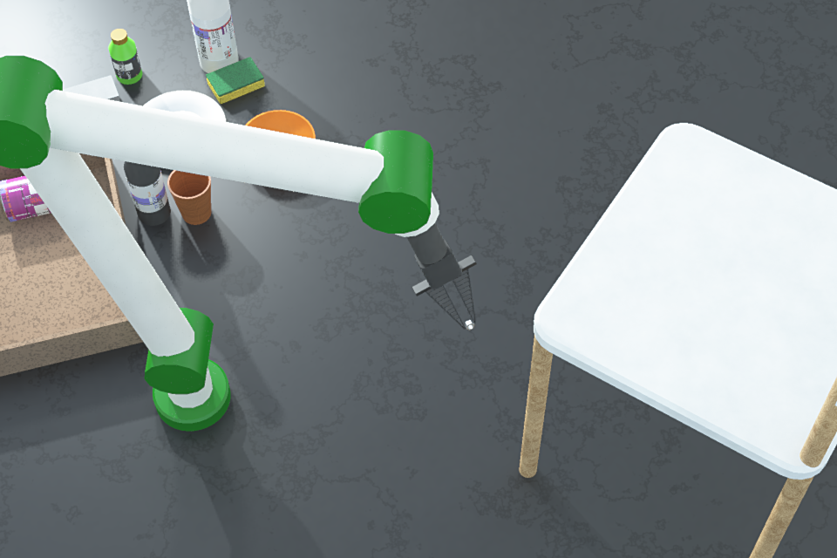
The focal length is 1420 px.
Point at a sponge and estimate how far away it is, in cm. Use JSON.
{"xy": [235, 80], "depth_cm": 269.8}
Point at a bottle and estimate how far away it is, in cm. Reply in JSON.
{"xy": [147, 193], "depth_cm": 246.6}
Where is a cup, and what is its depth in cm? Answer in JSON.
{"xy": [191, 195], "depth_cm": 255.8}
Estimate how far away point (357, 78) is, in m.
2.734
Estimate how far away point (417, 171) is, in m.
1.863
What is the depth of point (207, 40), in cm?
266.2
